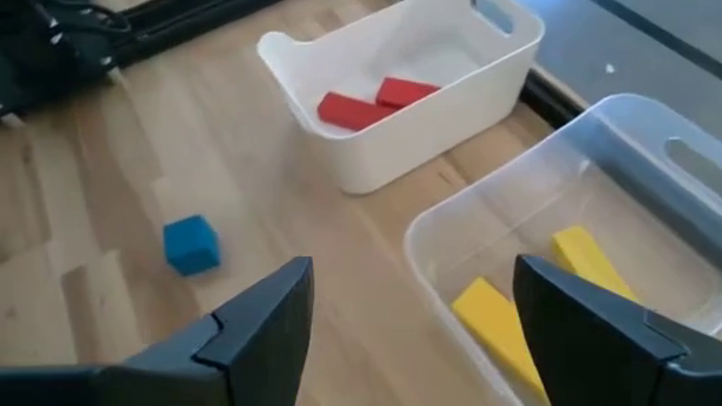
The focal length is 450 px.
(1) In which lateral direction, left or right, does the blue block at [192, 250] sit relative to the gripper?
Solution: left
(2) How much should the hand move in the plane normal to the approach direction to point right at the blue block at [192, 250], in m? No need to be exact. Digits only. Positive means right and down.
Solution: -0.14, 0.09
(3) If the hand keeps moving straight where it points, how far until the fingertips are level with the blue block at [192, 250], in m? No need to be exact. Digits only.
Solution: 0.19
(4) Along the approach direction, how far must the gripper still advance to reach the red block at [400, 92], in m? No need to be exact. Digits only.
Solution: 0.31
